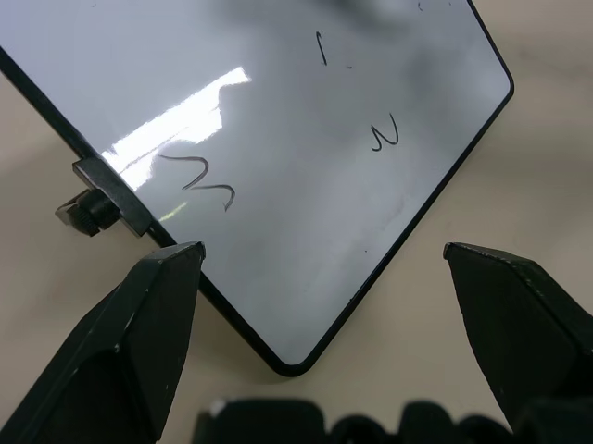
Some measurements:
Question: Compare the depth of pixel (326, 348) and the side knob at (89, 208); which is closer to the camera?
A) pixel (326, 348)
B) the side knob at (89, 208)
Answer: B) the side knob at (89, 208)

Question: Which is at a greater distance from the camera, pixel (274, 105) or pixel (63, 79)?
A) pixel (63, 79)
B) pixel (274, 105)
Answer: B) pixel (274, 105)

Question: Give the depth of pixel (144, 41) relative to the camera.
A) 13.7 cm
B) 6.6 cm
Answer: A) 13.7 cm

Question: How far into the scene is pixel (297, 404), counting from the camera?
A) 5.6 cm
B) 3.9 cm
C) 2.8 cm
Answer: A) 5.6 cm

